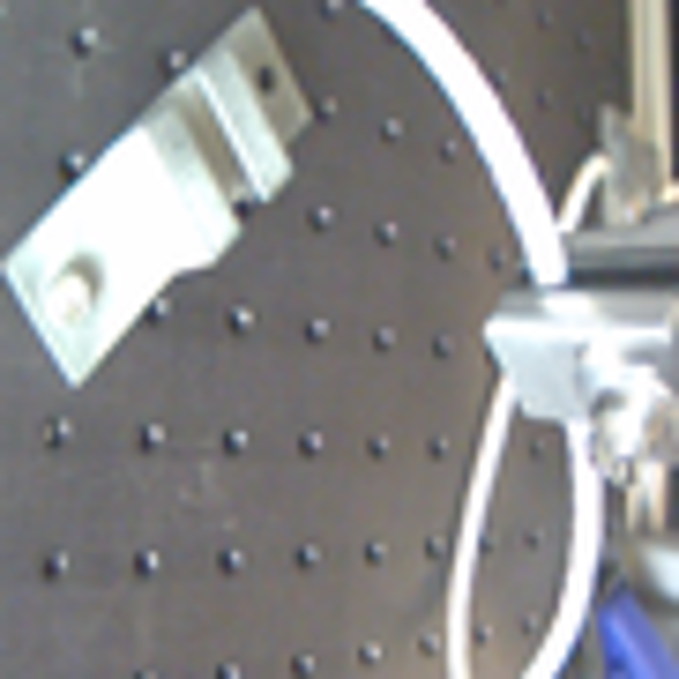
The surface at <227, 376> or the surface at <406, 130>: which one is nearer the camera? the surface at <227, 376>
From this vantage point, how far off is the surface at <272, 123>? 219 mm
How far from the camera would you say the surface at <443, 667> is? 259 mm
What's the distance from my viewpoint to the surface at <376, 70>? 244 mm
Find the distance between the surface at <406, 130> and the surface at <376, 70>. 18 mm
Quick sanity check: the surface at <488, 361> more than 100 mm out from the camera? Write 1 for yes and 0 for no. 1
